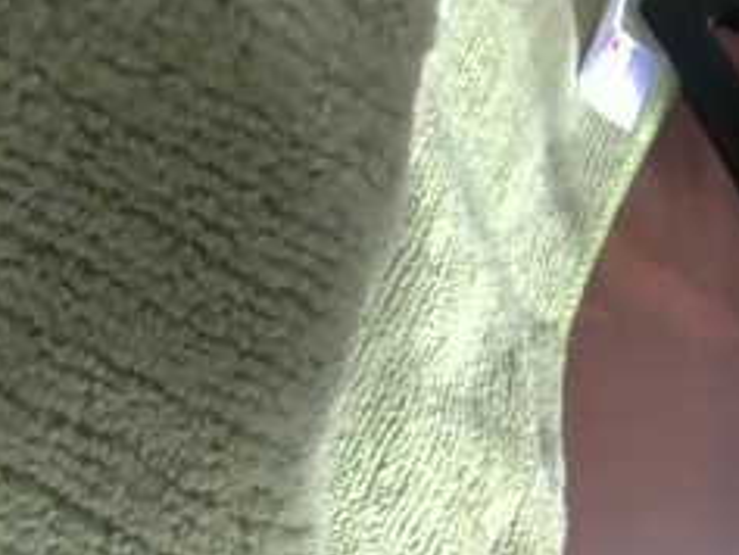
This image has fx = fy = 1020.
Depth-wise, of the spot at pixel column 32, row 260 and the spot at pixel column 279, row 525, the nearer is the spot at pixel column 32, row 260.
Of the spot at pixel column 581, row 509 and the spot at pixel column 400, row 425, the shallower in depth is the spot at pixel column 400, row 425.
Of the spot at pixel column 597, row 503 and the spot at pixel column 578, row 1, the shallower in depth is the spot at pixel column 578, row 1.
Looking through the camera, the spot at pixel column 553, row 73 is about 21.6 cm away.
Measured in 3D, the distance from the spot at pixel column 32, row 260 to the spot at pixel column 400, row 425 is 8.0 cm.
